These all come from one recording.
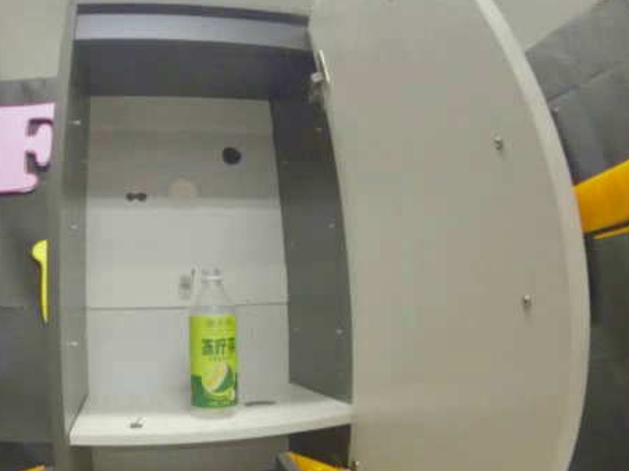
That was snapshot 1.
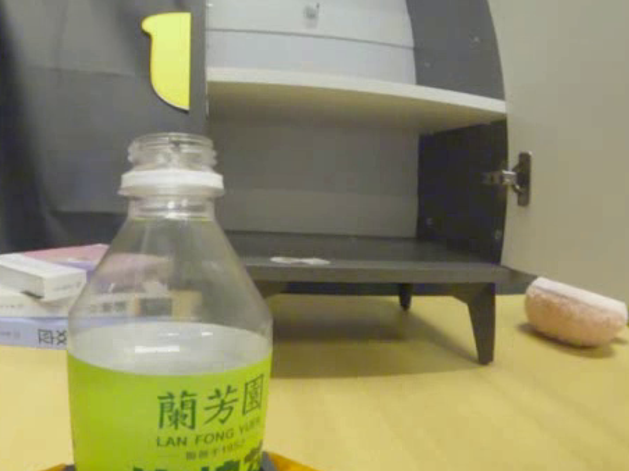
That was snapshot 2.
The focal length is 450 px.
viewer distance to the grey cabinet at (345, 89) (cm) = 42.7
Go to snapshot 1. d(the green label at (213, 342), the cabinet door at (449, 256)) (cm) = 31.3
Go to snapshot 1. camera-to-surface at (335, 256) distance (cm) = 63.9
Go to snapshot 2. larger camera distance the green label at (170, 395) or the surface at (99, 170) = surface at (99, 170)
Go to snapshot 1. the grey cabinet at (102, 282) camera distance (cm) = 70.0
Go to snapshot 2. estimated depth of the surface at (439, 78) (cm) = 67.2
